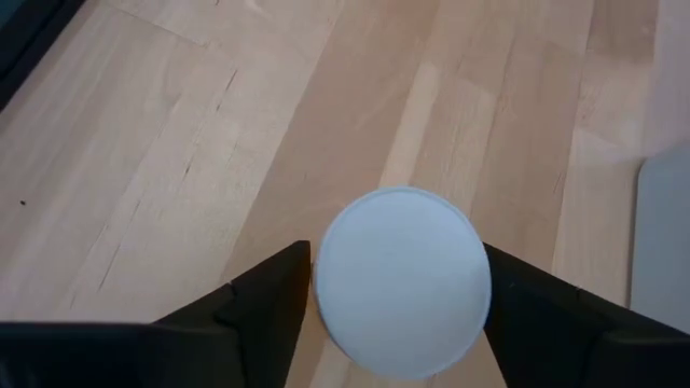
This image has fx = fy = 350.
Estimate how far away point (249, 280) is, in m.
0.078
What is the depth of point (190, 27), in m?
0.158
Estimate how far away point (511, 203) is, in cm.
17.9
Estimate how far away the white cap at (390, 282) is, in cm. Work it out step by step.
Actual size ~ 4.5 cm
Edges: (315, 282), (490, 282)
Size in pixels = 490 - 315 = 175 px
Distance = focal length * actual size / size in pixels = 350 * 4.5 / 175 = 9.0 cm
